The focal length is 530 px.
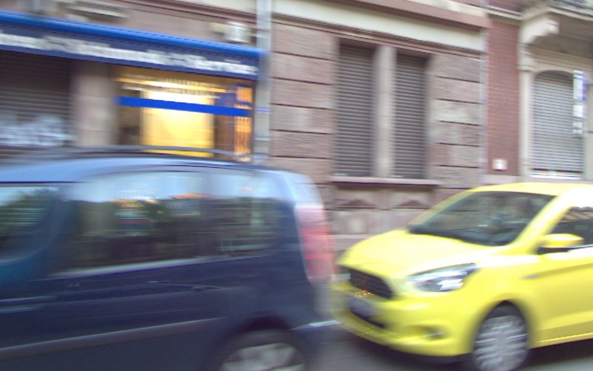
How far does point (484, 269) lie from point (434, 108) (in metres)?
4.98

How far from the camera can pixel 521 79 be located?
986 centimetres

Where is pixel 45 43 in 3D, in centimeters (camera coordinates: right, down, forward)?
(-290, -157, 604)

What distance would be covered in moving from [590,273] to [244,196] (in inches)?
120

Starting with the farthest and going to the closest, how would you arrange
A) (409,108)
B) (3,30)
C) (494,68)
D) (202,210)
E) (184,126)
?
(494,68)
(409,108)
(184,126)
(3,30)
(202,210)

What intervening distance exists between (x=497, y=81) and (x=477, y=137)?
3.87 ft

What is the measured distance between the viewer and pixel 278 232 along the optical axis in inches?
133

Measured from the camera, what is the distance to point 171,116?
756cm

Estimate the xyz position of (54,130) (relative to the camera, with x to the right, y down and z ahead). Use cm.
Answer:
(-298, -64, 642)

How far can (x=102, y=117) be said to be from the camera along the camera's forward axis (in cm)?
649

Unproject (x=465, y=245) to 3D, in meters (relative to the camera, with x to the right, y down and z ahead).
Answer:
(1.37, 0.47, 4.38)

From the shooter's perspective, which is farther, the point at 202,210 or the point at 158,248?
the point at 158,248

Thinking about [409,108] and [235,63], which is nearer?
[235,63]

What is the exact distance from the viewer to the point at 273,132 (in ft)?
24.2

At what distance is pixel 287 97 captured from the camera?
24.5 feet

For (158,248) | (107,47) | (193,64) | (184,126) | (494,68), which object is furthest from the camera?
(494,68)

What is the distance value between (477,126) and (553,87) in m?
2.57

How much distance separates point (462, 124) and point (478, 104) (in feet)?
1.79

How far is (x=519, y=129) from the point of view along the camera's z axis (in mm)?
9864

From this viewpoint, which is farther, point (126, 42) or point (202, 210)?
point (126, 42)

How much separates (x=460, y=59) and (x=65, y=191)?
764 centimetres

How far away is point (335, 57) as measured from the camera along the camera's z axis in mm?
8147

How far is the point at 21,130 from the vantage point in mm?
6246
